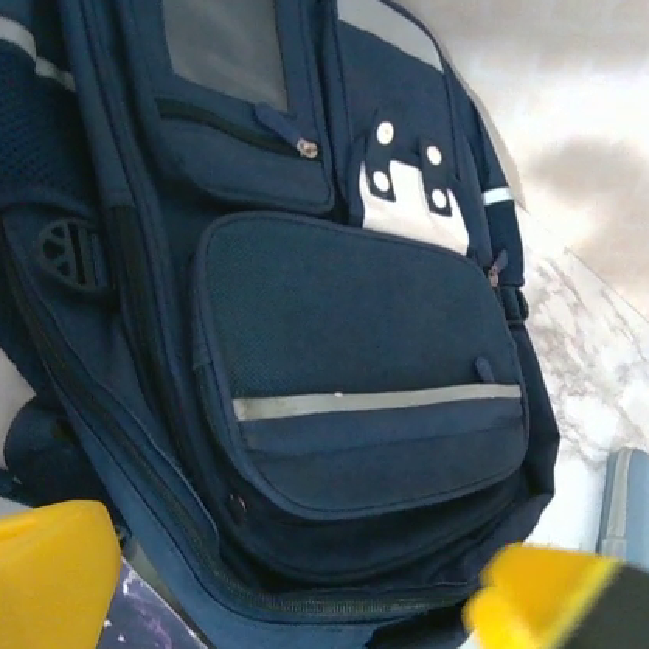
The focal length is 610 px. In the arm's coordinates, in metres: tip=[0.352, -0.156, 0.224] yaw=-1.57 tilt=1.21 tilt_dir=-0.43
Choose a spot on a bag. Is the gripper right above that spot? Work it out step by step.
Bag: at (309, 289)
Spot straight below the gripper: (53, 601)
Error right in the picture ≈ 0.079 m
Error up in the picture ≈ 0.156 m
Picture right, in the arm's axes = (cos(yaw), sin(yaw)) = (cos(-1.57), sin(-1.57)) = (0.001, -1.000)
Picture up, in the arm's axes = (-sin(yaw), cos(yaw)) = (1.000, 0.001)
Move = error right × picture right + error up × picture up = 0.079 × (0.001, -1.000) + 0.156 × (1.000, 0.001) = (0.156, -0.079) m
New position = tip + move = (0.352, -0.156) + (0.156, -0.079) = (0.508, -0.235) m
Distance to move = √(0.156² + (-0.079)²) = 0.175 m
Lined up (within 0.02 m)? 0.175 ≥ 0.02, so no
